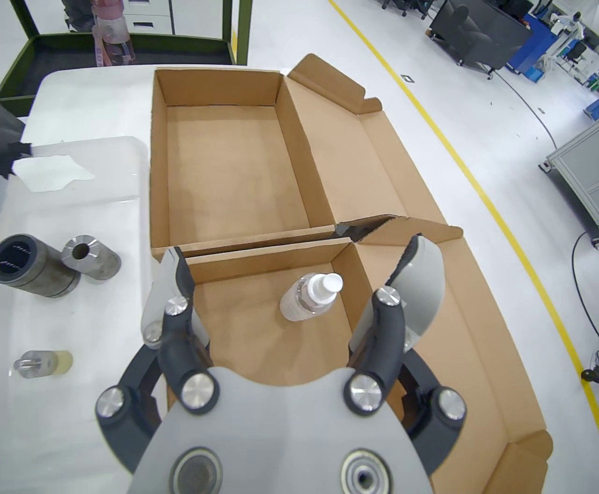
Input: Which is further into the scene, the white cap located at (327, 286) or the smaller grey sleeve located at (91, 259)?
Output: the smaller grey sleeve
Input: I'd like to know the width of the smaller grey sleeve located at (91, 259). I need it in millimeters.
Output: 38 millimeters
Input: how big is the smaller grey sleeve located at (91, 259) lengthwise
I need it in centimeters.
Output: 5.9 centimeters
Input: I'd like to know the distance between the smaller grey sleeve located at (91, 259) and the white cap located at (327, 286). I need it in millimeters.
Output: 244 millimeters
